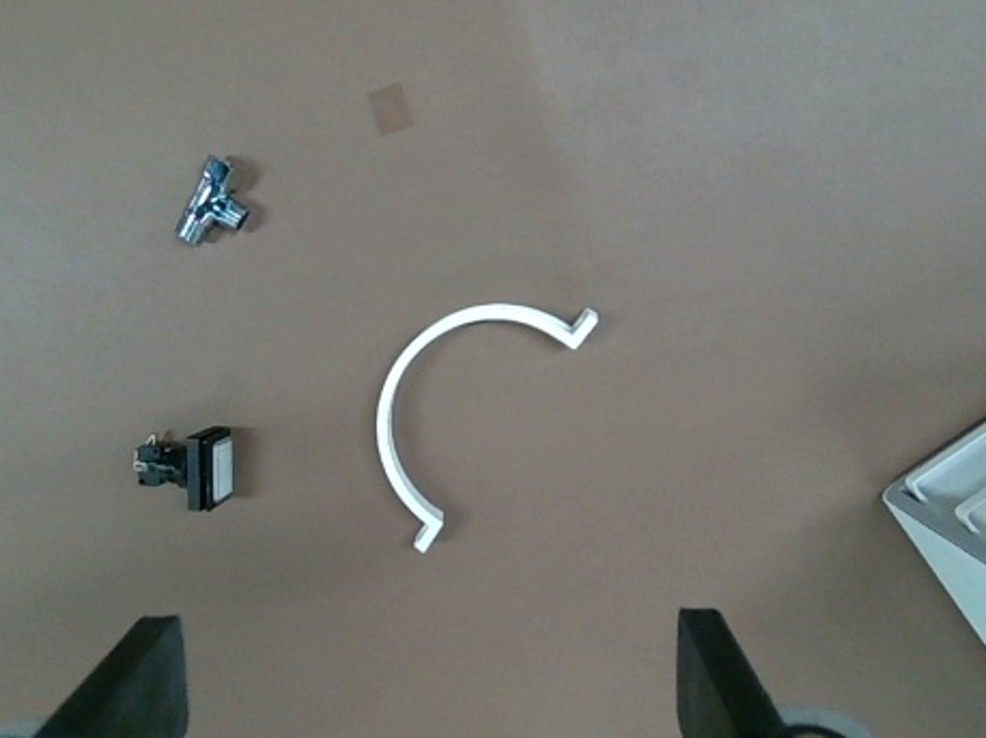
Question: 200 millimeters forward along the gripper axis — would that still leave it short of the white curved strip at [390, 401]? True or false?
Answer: True

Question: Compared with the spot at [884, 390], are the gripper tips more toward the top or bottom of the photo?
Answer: Bottom

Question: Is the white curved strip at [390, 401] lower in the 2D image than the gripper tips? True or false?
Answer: False

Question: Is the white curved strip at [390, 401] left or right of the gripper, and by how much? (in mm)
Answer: left: 54

